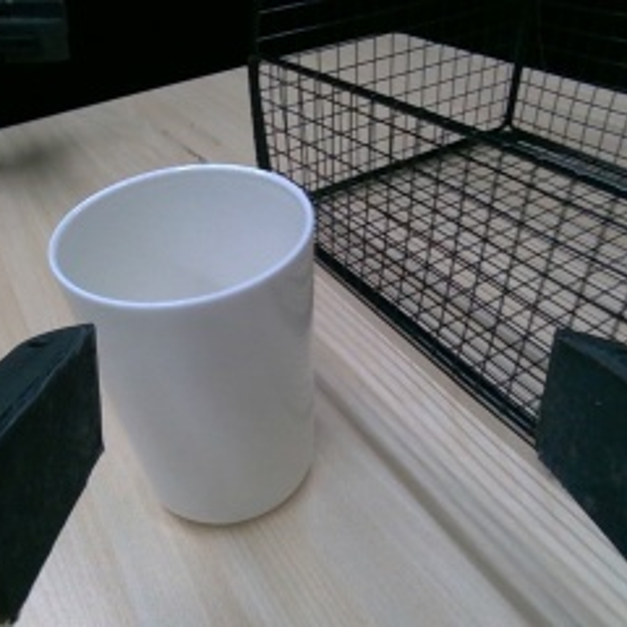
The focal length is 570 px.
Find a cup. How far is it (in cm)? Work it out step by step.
Location: (181, 252)
Edges: (181, 168), (181, 515)
Span in the image = 515 − 168 = 347 px
Real span ≈ 11.6 cm
Distance = focal length × real span / span in the image = 570 × 11.6 / 347 = 19.1 cm
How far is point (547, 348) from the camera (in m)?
0.247
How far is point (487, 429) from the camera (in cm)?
22.2
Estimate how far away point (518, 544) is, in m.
0.185
